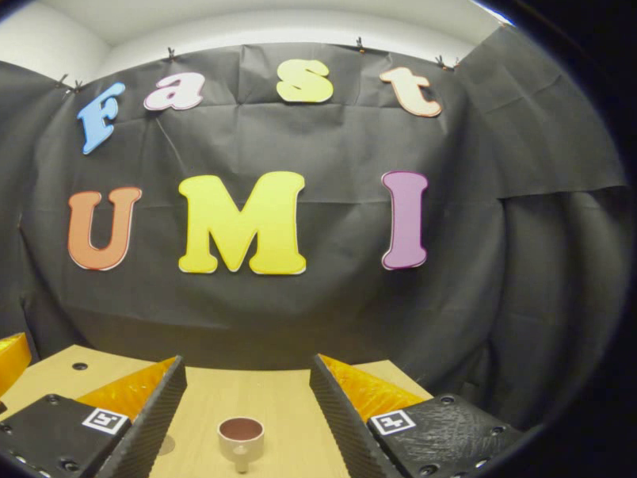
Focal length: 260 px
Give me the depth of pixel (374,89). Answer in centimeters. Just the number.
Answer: 80.5
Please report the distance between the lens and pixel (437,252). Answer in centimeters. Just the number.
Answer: 75.9
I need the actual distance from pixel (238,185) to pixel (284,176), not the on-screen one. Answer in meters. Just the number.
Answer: 0.132
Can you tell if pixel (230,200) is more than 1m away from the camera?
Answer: no
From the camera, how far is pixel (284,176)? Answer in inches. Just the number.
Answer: 27.4
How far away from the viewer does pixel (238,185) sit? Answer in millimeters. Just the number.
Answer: 687
